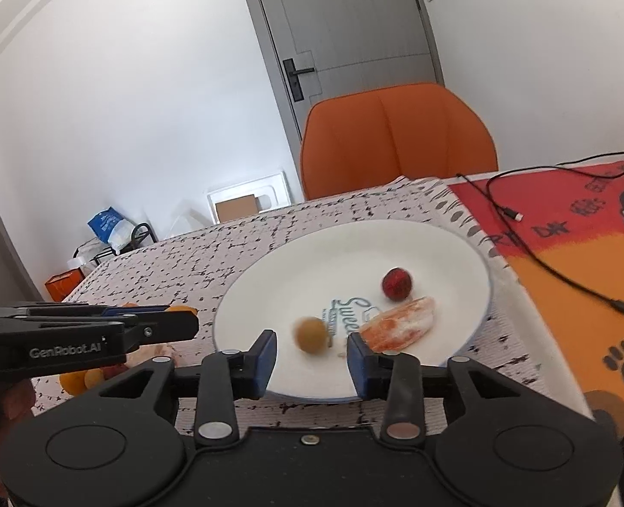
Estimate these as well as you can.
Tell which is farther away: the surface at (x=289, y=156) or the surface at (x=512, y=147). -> surface at (x=289, y=156)
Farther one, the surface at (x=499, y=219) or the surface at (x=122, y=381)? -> surface at (x=499, y=219)
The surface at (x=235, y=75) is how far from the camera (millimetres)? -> 1469
